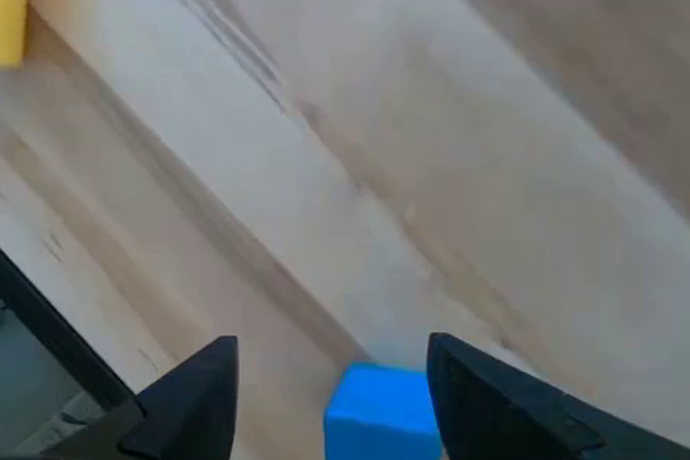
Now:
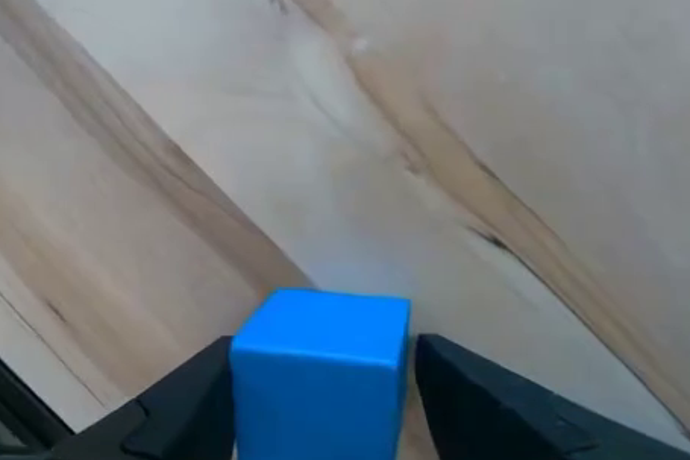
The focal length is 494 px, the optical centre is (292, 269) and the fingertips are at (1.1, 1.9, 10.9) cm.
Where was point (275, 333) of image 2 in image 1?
[352, 402]
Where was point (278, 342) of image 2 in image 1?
[358, 413]
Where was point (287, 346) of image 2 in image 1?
[364, 416]
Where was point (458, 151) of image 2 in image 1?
[477, 282]
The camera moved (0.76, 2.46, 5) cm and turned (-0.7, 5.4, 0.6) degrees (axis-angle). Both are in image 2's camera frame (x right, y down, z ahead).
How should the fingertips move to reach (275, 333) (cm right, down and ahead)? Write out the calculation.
Match in image 1: (352, 402)
Lens distortion: small
Corrected for the turn = (352, 402) rotated by (0.7, -5.4, -0.6) degrees = (306, 394)
Disparity in y = 394 - 333 = 61 px
Pixels from centre = 394 - 269 = 125 px
Depth = (focal length * move down - pixels from centre * move ahead) / disparity = (494 * 2.46 - 125 * 5) / 61 = (1215.24 - 625) / 61 = 590.24 / 61 = 9.7 cm
Right of the camera = (x - centre x) * depth / focal length = (275 - 292) * 9.7 / 494 = -0.3 cm
Down from the camera = (y - centre y) * depth / focal length = (333 - 269) * 9.7 / 494 = 1.3 cm
From the fingertips = (right, down, depth) - fingertips = (-0.3, 1.3, 9.7) - (1.1, 1.9, 10.9) = (-1.4, -0.6, -1.2) cm
Between the fingers? yes
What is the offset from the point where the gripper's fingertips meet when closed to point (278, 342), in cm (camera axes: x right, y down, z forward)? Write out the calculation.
Match in image 1: (358, 413)
Lens distortion: small
Corrected for the turn = (358, 413) rotated by (0.7, -5.4, -0.6) degrees = (312, 405)
Disparity in y = 405 - 342 = 63 px
Pixels from centre = 405 - 269 = 136 px
Depth = (focal length * move down - pixels from centre * move ahead) / disparity = (494 * 2.46 - 136 * 5) / 63 = (1215.24 - 680) / 63 = 535.24 / 63 = 8.5 cm
Right of the camera = (x - centre x) * depth / focal length = (278 - 292) * 8.5 / 494 = -0.2 cm
Down from the camera = (y - centre y) * depth / focal length = (342 - 269) * 8.5 / 494 = 1.3 cm
From the fingertips = (right, down, depth) - fingertips = (-0.2, 1.3, 8.5) - (1.1, 1.9, 10.9) = (-1.3, -0.6, -2.4) cm
Between the fingers? maybe
